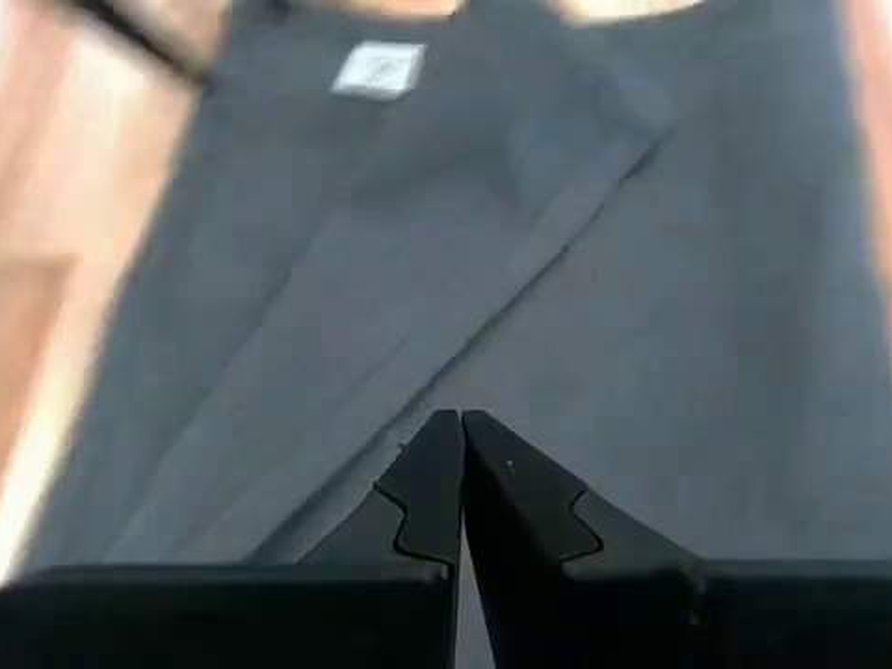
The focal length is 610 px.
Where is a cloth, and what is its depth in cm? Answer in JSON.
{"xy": [549, 242], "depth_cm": 18.8}
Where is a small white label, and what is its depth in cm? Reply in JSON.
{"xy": [380, 71], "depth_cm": 22.7}
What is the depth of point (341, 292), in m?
0.190
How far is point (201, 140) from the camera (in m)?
0.226
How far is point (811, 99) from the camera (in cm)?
20.2
